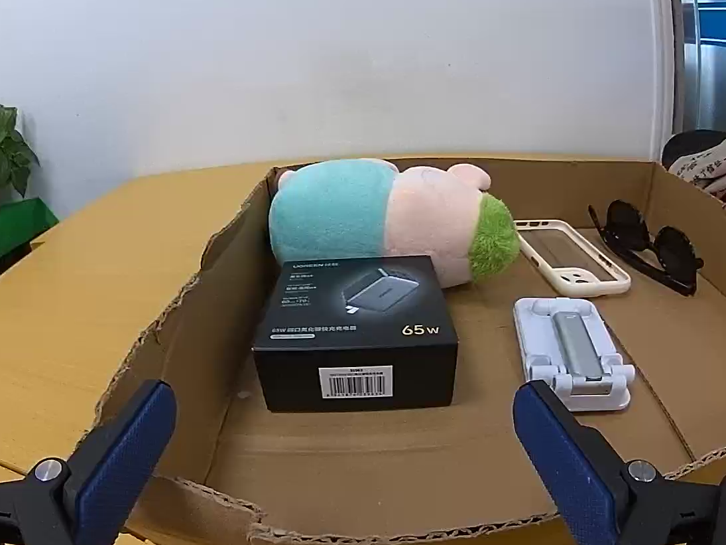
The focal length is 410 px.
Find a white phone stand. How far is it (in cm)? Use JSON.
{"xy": [573, 350], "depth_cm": 20.2}
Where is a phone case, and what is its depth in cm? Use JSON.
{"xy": [573, 254], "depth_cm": 35.0}
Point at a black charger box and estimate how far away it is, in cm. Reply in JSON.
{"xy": [356, 333], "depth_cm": 19.4}
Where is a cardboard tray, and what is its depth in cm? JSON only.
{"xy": [417, 540], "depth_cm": 8.5}
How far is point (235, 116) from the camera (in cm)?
82.1
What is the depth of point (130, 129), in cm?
83.3
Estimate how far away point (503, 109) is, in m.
0.789
